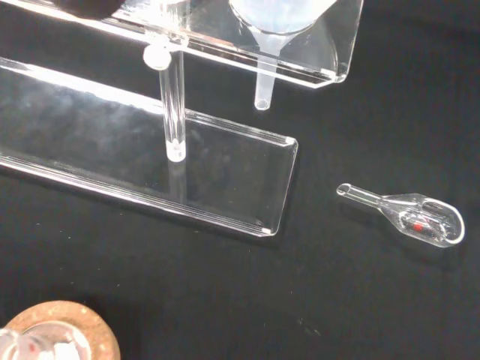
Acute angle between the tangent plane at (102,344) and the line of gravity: 67°
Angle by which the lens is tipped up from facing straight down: 27°
